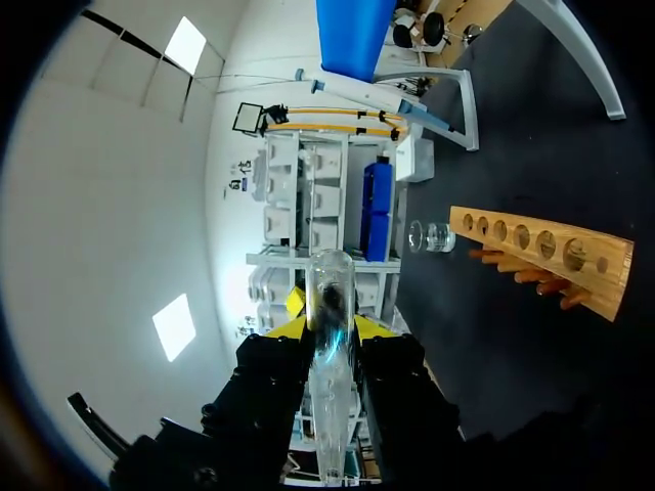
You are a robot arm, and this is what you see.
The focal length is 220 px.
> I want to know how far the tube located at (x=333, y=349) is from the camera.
roughly 16 cm
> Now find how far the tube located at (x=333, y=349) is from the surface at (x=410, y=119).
roughly 32 cm
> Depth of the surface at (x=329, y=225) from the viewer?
roughly 183 cm
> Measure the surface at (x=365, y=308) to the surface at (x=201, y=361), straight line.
roughly 232 cm
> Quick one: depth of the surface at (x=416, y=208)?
roughly 61 cm
